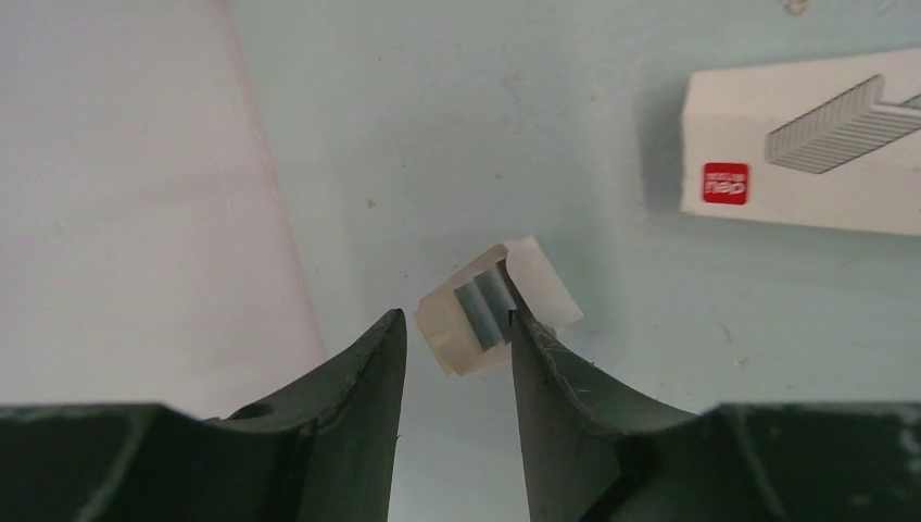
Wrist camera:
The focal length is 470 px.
gap fingertips the white box located at [800, 129]: 10.0 cm
